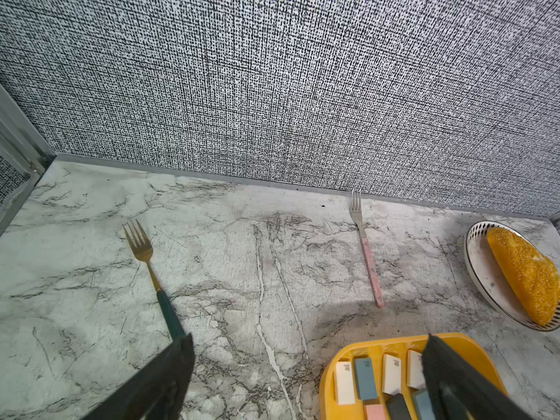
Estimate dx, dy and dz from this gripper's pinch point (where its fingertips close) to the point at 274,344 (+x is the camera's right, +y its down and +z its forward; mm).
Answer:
(-15, 120, 224)

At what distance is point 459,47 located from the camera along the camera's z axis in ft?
0.988

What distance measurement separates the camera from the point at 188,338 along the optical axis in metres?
0.096

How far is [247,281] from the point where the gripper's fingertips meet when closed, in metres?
0.273

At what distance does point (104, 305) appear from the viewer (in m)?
0.319

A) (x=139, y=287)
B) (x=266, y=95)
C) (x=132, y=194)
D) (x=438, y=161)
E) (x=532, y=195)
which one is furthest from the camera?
(x=532, y=195)

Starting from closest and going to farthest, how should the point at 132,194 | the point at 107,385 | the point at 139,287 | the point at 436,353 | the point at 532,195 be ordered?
1. the point at 436,353
2. the point at 107,385
3. the point at 139,287
4. the point at 132,194
5. the point at 532,195

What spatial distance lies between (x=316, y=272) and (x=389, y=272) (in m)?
0.135

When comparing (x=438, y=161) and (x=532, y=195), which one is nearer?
(x=438, y=161)

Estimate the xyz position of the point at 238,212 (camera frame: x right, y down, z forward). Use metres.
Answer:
(-0.069, 0.005, 0.416)

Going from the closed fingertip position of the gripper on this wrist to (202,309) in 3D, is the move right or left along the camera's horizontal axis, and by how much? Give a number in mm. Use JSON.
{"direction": "left", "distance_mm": 113}

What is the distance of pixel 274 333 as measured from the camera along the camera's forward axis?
0.325 meters

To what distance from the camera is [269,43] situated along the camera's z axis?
0.315 metres

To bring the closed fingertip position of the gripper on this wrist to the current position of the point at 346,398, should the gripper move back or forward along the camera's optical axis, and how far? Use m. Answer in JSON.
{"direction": "forward", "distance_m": 0.189}

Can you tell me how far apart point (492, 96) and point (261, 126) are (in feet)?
1.234

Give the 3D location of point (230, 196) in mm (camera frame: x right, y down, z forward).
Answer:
(-84, -22, 432)

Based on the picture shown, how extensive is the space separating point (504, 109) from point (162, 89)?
549mm

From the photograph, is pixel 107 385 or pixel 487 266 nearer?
pixel 107 385

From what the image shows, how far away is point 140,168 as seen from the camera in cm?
43.8

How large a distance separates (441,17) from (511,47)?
0.118 metres

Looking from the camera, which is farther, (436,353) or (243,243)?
(243,243)

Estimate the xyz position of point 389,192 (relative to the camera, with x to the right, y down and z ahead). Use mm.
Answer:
(249, -37, 509)

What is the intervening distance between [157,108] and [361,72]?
315 mm

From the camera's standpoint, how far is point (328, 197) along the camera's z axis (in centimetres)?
46.2

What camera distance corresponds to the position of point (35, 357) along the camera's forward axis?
0.285 meters

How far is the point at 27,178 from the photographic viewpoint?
40.1cm

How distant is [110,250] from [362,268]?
384 mm
